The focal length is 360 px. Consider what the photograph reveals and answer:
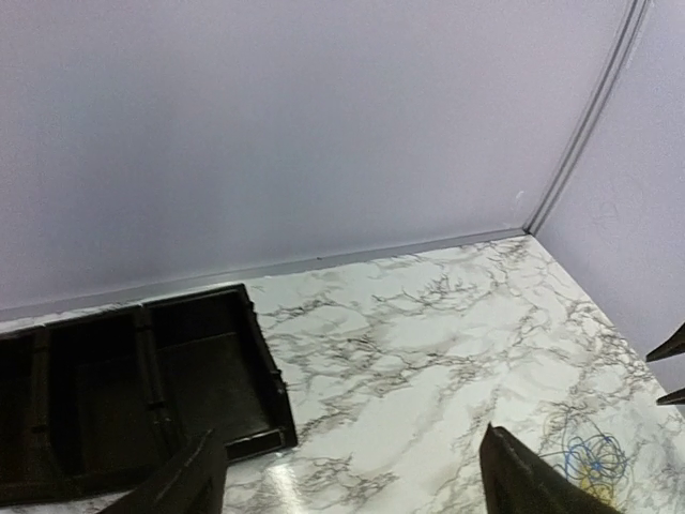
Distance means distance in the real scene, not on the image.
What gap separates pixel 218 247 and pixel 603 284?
0.766 meters

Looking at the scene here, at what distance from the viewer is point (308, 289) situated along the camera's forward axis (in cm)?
51.8

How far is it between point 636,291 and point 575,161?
31.3 cm

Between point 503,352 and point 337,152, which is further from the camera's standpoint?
point 503,352

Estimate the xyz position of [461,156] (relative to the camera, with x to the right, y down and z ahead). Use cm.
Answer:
(18.6, -17.7, 55.9)

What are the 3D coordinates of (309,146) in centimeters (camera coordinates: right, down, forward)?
(-5.0, -14.9, 43.9)

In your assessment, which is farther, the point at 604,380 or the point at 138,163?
the point at 604,380

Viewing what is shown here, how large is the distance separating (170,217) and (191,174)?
6.9 cm

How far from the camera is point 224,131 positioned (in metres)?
0.377

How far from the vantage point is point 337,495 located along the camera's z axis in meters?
0.317

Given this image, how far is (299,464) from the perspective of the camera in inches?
13.20

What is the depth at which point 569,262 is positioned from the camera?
2.415ft

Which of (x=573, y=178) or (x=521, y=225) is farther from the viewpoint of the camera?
(x=521, y=225)

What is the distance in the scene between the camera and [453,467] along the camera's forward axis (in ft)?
1.171

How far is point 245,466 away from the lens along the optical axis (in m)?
0.321

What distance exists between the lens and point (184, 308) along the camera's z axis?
36.7 cm

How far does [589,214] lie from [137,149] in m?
0.835
